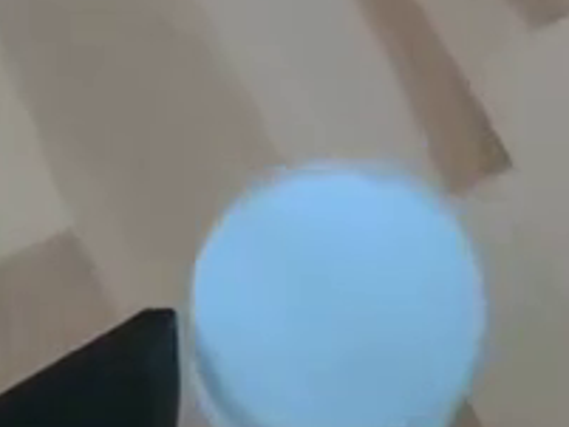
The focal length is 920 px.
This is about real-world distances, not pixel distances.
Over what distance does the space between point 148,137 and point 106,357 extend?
106 millimetres

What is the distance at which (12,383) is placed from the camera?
176 millimetres

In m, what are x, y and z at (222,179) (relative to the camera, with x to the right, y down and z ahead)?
(-0.012, -0.007, 0.190)

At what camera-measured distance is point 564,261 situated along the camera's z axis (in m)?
0.184

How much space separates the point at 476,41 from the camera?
0.201 m

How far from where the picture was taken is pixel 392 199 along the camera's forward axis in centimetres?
11.3

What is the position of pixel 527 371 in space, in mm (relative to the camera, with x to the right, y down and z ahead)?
(48, 31, 177)

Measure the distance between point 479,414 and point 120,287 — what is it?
74mm

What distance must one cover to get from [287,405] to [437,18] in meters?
0.121

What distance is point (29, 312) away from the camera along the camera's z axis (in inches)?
7.11

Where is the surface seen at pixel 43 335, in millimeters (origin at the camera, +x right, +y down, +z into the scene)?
(-46, 23, 179)

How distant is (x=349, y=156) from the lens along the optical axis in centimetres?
19.2

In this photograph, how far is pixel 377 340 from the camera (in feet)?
0.354

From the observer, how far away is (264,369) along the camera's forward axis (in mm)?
108

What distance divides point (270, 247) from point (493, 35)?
11.0 centimetres

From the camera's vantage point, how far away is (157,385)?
0.098m

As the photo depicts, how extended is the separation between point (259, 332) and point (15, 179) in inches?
3.84
